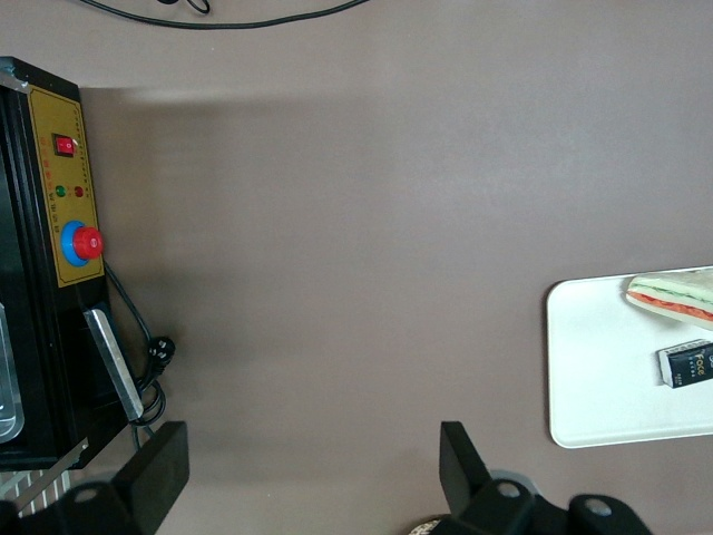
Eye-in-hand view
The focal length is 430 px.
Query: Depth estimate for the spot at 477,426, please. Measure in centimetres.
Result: 64.0 centimetres
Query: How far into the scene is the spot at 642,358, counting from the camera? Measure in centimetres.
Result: 61.3 centimetres
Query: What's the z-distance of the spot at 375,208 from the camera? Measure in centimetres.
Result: 57.0 centimetres
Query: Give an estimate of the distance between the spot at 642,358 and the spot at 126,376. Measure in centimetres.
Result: 68.9 centimetres
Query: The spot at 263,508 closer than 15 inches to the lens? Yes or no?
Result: no
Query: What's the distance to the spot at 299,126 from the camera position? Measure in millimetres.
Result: 551 millimetres
